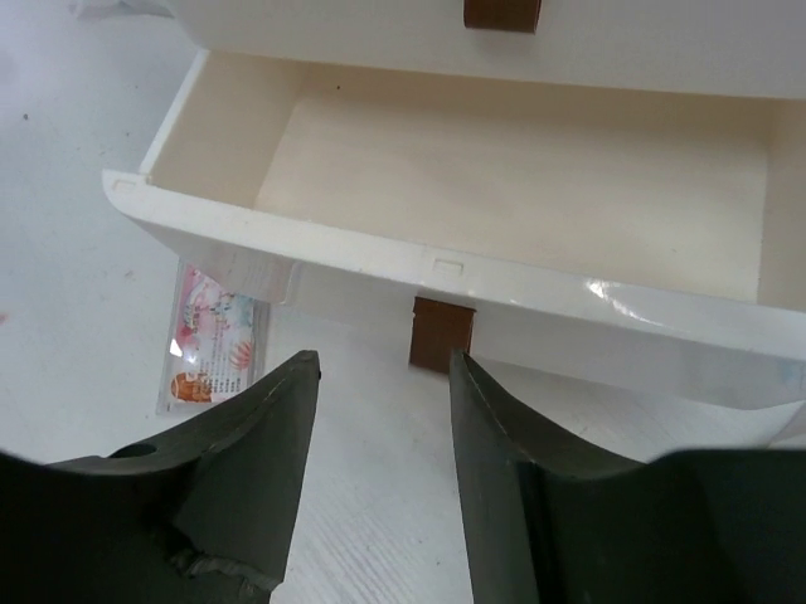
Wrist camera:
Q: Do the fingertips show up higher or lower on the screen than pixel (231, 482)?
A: higher
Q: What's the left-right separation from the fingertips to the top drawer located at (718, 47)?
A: right by 9.2 cm
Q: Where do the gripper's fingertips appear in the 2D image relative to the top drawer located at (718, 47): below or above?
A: below
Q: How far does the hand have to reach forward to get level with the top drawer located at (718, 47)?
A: 5.9 cm
